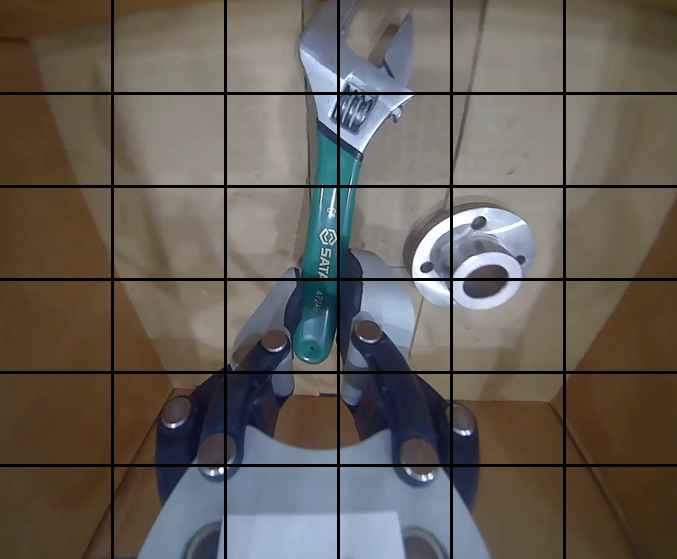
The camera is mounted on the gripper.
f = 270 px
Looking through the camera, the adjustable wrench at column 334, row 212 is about 0.113 m away.
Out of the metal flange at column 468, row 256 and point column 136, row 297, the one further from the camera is point column 136, row 297.
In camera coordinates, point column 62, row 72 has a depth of 0.094 m.
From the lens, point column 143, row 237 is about 0.136 m away.
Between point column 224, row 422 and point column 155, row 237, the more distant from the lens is point column 155, row 237.
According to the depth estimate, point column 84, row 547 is 0.114 m from the camera.
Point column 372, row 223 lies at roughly 0.131 m from the camera.
